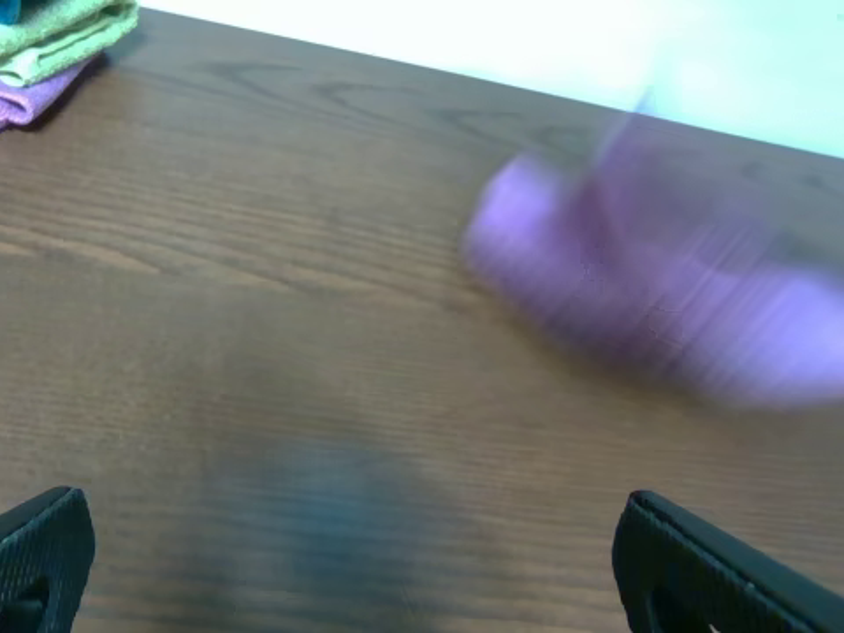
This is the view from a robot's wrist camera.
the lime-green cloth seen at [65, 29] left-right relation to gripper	left
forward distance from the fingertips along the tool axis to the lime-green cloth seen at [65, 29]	361 mm
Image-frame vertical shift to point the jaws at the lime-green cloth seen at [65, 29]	up
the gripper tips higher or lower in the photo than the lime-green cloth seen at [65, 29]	lower
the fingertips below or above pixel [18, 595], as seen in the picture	above
